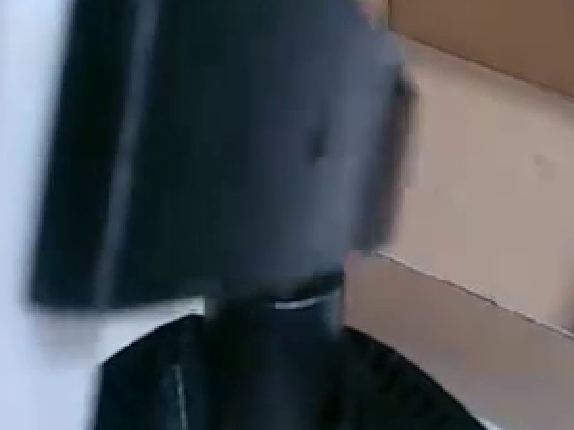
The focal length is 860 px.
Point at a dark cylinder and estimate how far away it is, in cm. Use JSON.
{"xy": [271, 348], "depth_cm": 11.9}
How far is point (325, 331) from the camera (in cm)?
12.2
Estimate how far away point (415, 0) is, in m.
0.349
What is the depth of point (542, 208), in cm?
29.8
